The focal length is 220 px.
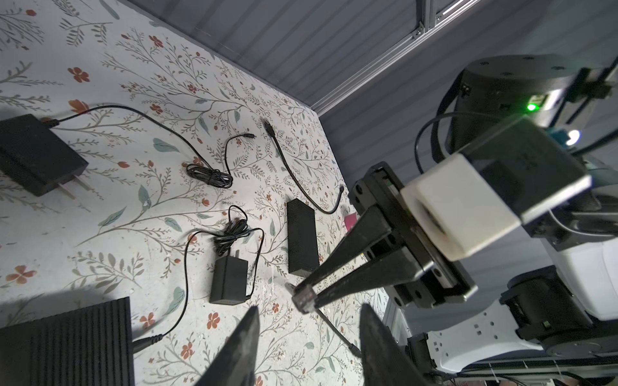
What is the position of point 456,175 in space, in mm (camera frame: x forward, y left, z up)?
(80, -55, 6)

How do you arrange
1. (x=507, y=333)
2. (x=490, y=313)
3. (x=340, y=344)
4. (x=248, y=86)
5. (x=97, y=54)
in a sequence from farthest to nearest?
(x=248, y=86)
(x=340, y=344)
(x=490, y=313)
(x=507, y=333)
(x=97, y=54)

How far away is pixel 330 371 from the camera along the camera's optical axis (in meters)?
0.38

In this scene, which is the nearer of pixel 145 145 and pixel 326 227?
pixel 145 145

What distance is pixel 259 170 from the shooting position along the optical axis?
432mm

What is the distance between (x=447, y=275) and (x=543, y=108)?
12.0 centimetres

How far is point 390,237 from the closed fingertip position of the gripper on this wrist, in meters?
0.09

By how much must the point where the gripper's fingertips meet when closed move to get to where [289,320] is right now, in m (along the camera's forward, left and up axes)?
(0.253, 0.030, -0.139)

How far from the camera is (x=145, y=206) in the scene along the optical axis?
239mm

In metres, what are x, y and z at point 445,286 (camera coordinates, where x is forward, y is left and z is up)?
(0.144, -0.091, -0.058)

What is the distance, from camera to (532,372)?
63.7 cm

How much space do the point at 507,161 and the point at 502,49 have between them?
842 millimetres

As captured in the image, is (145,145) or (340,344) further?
(340,344)

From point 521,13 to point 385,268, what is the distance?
89.4cm

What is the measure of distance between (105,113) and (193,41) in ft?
0.84

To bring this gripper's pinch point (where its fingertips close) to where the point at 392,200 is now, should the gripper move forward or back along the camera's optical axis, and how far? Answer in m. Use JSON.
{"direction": "forward", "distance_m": 0.063}

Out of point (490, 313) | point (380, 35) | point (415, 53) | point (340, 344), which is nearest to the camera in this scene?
point (490, 313)

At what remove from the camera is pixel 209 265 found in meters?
0.27

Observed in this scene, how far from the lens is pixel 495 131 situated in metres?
0.08

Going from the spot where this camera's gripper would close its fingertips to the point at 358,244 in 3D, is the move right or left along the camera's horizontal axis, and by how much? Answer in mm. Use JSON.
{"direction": "right", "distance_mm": 34}

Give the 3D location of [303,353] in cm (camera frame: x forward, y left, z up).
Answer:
(34.4, 0.9, -23.7)

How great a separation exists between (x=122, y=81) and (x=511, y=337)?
2.117 ft

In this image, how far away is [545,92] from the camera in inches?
5.31

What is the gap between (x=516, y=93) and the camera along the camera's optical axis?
0.14m

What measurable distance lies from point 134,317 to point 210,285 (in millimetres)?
79

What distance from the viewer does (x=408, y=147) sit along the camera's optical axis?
0.77 m

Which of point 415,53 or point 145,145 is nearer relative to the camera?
point 145,145
